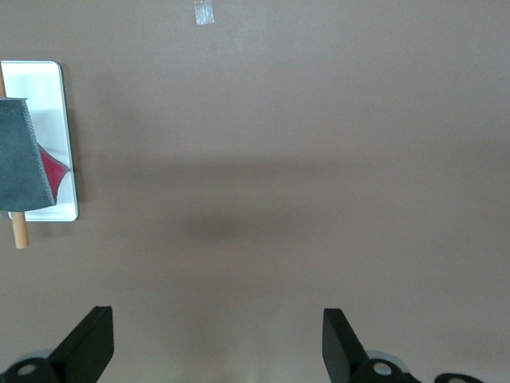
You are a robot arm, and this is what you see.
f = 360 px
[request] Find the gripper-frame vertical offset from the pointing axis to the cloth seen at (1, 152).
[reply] 7.1 cm up
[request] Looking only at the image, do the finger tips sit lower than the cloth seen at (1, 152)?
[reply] yes
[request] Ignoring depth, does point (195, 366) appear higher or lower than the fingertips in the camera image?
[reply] lower
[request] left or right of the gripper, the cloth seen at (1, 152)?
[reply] left
